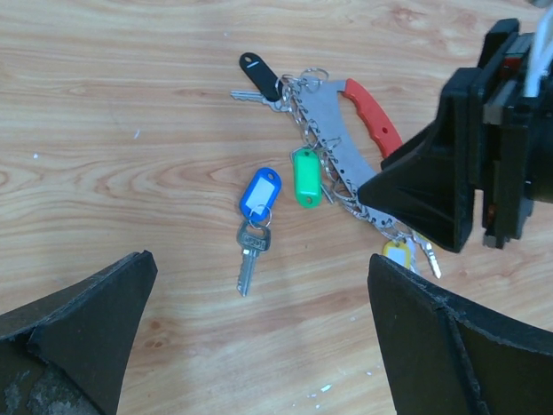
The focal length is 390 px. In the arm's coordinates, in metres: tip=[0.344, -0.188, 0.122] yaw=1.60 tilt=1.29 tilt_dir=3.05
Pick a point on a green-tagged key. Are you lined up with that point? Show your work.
Green-tagged key: at (306, 163)
Spot straight below the gripper: (191, 304)
Offset right in the picture ≈ 0.082 m
Offset up in the picture ≈ 0.115 m
Picture right, in the arm's axes = (cos(yaw), sin(yaw)) = (cos(1.60), sin(1.60)) = (-0.029, 1.000)
Picture up, in the arm's axes = (-sin(yaw), cos(yaw)) = (-1.000, -0.029)
Move = offset right · picture right + offset up · picture up = 0.082 · (-0.029, 1.000) + 0.115 · (-1.000, -0.029) = (-0.117, 0.079) m
Goal = tip + move = (0.344, -0.188) + (-0.117, 0.079) = (0.227, -0.109) m
Distance to move = √((-0.117)² + 0.079²) = 0.141 m
Lined up (within 0.02 m)? 0.141 ≥ 0.02, so no
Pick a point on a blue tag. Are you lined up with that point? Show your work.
Blue tag: at (256, 202)
Spot straight below the gripper: (191, 304)
Offset right in the picture ≈ 0.040 m
Offset up in the picture ≈ 0.075 m
Picture right, in the arm's axes = (cos(yaw), sin(yaw)) = (cos(1.60), sin(1.60)) = (-0.029, 1.000)
Picture up, in the arm's axes = (-sin(yaw), cos(yaw)) = (-1.000, -0.029)
Move = offset right · picture right + offset up · picture up = 0.040 · (-0.029, 1.000) + 0.075 · (-1.000, -0.029) = (-0.076, 0.038) m
Goal = tip + move = (0.344, -0.188) + (-0.076, 0.038) = (0.268, -0.150) m
Distance to move = √((-0.076)² + 0.038²) = 0.085 m
Lined up (within 0.02 m)? 0.085 ≥ 0.02, so no
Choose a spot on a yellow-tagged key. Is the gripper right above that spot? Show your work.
Yellow-tagged key: at (398, 248)
Spot straight below the gripper: (191, 304)
Offset right in the picture ≈ 0.174 m
Offset up in the picture ≈ 0.058 m
Picture right, in the arm's axes = (cos(yaw), sin(yaw)) = (cos(1.60), sin(1.60)) = (-0.029, 1.000)
Picture up, in the arm's axes = (-sin(yaw), cos(yaw)) = (-1.000, -0.029)
Move = offset right · picture right + offset up · picture up = 0.174 · (-0.029, 1.000) + 0.058 · (-1.000, -0.029) = (-0.063, 0.172) m
Goal = tip + move = (0.344, -0.188) + (-0.063, 0.172) = (0.281, -0.016) m
Distance to move = √((-0.063)² + 0.172²) = 0.183 m
Lined up (within 0.02 m)? 0.183 ≥ 0.02, so no
